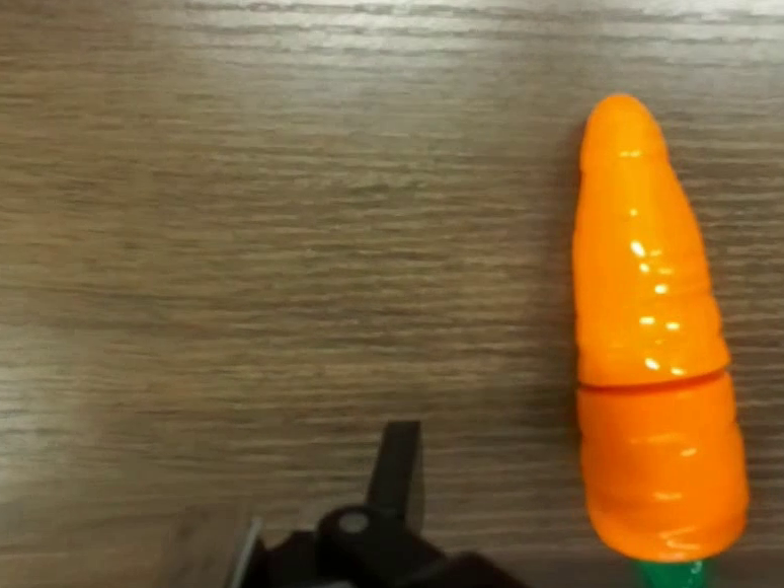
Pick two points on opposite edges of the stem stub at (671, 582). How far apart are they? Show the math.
Real size ≈ 1.4 cm
Edges: (643, 582), (711, 582)
Apparent size = 711 - 643 = 68 px
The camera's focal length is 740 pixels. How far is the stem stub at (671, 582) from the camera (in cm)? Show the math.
Distance from the camera = focal length * real size / apparent size = 740 * 1.4 / 68 = 15.2 cm
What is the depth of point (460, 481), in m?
0.190
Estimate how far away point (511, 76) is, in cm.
17.1
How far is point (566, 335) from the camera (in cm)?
18.3
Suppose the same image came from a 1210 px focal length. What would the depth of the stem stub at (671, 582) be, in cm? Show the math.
Distance from the camera = focal length * real size / apparent size = 1210 * 1.4 / 68 = 24.9 cm
